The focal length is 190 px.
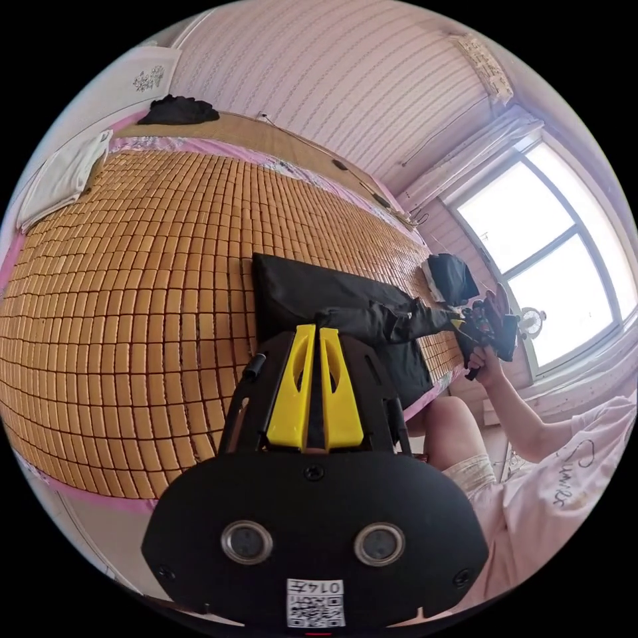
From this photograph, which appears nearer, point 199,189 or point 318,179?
point 199,189

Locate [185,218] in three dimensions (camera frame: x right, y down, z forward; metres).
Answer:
(-0.282, -0.224, 0.287)

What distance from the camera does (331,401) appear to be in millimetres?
75

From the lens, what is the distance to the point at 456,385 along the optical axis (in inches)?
65.05

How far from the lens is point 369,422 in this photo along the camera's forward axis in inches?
2.57

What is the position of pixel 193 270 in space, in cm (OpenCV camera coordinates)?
(-21.7, -9.5, 26.4)

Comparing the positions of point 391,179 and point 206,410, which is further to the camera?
point 391,179

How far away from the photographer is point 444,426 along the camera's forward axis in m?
0.450

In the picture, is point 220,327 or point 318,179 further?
point 318,179

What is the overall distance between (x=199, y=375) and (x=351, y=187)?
1.210 m

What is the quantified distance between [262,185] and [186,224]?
0.319m

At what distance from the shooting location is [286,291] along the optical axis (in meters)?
0.337

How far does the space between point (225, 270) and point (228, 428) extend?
0.306 metres

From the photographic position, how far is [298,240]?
0.448 metres

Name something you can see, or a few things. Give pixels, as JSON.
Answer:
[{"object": "black shirt", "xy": [331, 303]}, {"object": "mat", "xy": [133, 279]}]

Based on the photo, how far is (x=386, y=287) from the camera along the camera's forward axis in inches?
23.04

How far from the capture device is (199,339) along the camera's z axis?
0.235 meters

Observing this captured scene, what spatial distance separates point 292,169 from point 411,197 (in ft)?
5.805
